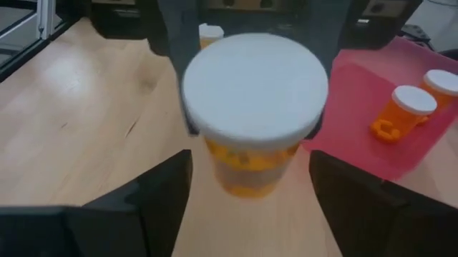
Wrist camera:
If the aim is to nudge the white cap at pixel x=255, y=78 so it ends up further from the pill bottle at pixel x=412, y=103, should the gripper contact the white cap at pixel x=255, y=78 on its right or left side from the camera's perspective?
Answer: Right.
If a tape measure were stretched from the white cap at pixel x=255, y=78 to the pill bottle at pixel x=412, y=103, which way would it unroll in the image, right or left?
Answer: Right.
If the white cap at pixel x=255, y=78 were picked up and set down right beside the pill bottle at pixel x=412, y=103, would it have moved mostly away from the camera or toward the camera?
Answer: Away from the camera.
